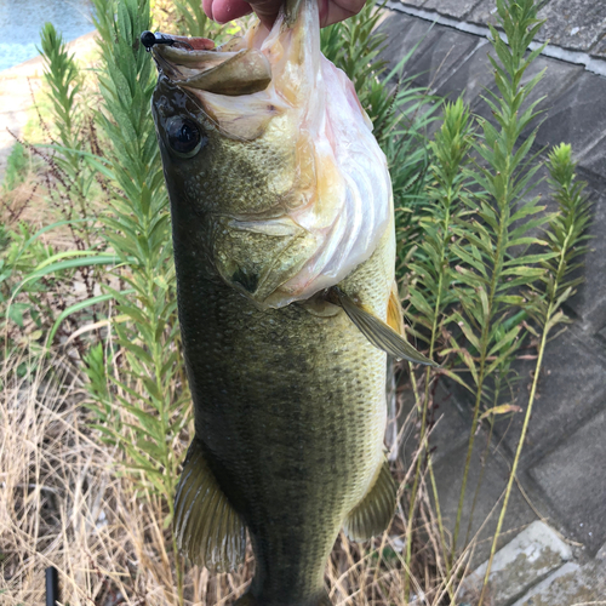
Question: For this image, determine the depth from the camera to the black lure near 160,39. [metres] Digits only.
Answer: 0.595

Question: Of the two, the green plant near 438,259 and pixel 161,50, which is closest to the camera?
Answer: pixel 161,50

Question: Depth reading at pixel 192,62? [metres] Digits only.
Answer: 0.603

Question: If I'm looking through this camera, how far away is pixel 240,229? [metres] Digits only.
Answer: 0.639

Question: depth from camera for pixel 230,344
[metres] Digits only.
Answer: 0.684

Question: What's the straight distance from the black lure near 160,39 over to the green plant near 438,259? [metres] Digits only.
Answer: 0.398

